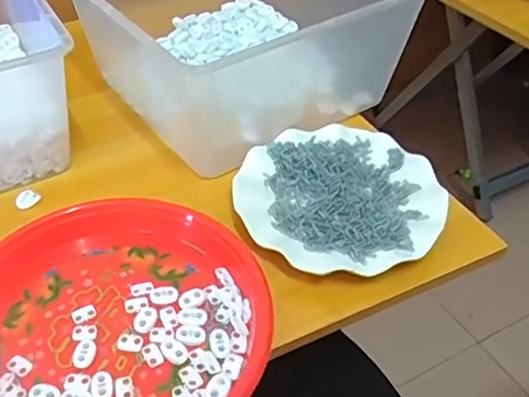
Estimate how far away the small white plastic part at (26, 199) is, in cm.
56.4
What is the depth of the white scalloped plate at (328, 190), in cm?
53.9
